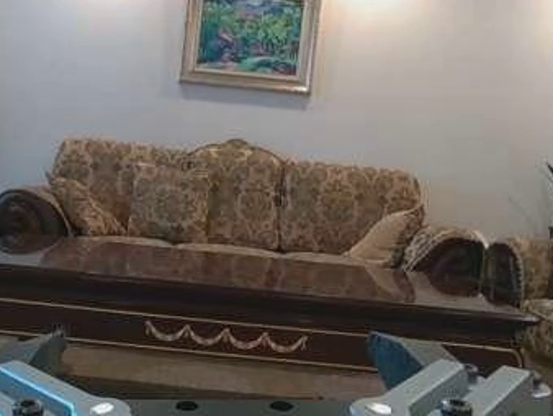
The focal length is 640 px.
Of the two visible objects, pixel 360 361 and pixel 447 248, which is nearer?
pixel 360 361

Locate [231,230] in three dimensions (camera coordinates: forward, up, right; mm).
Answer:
(3562, -120, -256)

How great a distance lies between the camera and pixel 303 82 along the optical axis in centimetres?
392.5

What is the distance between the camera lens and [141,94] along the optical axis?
382.6 cm

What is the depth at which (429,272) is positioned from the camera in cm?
309.4

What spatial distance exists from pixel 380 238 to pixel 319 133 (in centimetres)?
87.9

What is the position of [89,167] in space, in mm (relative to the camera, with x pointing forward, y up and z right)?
(3506, 227, -1053)

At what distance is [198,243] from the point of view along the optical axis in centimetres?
344.9

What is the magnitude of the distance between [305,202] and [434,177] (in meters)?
0.909

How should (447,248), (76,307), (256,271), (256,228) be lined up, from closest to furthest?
(76,307)
(256,271)
(447,248)
(256,228)

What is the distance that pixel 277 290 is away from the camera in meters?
1.825

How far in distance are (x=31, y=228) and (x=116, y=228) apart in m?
0.468

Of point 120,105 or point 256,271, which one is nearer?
point 256,271

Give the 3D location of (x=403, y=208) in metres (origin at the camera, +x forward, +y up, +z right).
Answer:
(3.691, -0.002, 0.690)

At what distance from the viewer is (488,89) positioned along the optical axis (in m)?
4.061

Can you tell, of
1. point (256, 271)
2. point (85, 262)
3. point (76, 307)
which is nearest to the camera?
point (76, 307)

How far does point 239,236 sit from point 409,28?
5.426 feet

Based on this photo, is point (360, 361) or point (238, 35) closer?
point (360, 361)

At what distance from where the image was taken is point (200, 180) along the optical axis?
3.517m

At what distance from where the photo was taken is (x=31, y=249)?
6.764ft

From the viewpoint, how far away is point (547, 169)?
4120mm

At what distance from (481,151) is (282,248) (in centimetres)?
140.8

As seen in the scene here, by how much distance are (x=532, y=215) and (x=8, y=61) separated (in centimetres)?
332.4
